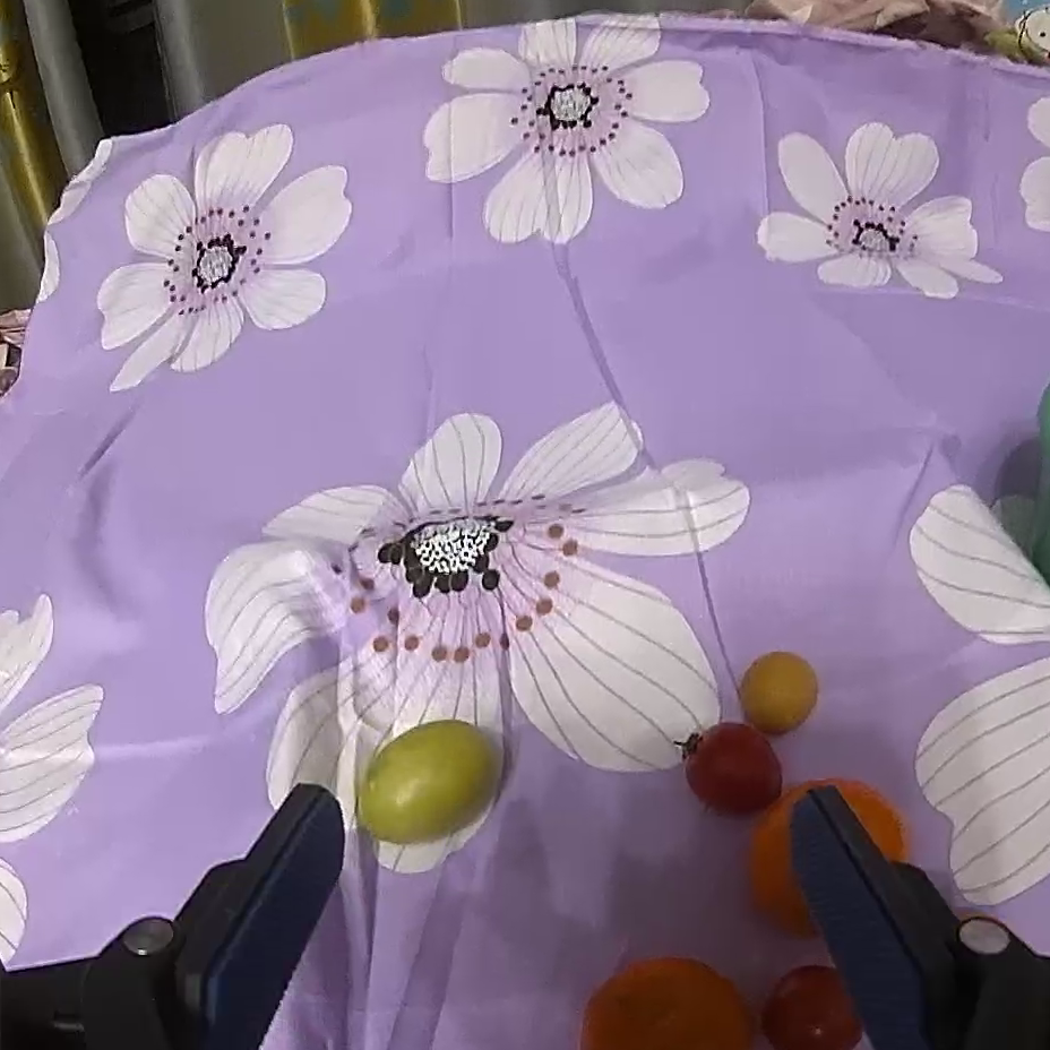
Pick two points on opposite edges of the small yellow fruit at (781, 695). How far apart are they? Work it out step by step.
Actual size ≈ 2.7 cm
Edge pixels: (750, 664), (806, 720)
Size in pixels = sqrt((806 - 750)^2 + (720 - 664)^2) = 79 px
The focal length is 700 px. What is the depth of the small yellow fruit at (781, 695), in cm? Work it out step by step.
Distance = focal length * actual size / size in pixels = 700 * 2.7 / 79 = 23.9 cm
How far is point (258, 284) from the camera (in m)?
0.502
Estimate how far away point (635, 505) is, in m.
0.273
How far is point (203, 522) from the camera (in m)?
0.336
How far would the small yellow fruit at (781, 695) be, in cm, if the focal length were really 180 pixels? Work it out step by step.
Distance = focal length * actual size / size in pixels = 180 * 2.7 / 79 = 6.2 cm
